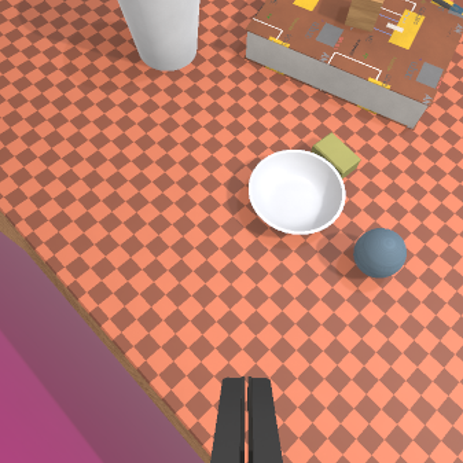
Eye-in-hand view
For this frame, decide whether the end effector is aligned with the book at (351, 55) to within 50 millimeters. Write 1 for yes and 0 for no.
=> 0
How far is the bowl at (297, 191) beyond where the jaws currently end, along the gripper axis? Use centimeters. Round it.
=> about 26 centimeters
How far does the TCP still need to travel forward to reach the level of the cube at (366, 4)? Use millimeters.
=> about 372 millimeters
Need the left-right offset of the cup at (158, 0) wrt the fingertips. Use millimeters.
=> 77 millimeters to the left
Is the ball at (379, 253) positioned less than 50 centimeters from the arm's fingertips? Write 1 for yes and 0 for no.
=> 1
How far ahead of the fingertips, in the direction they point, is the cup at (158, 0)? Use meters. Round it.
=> about 0.32 meters
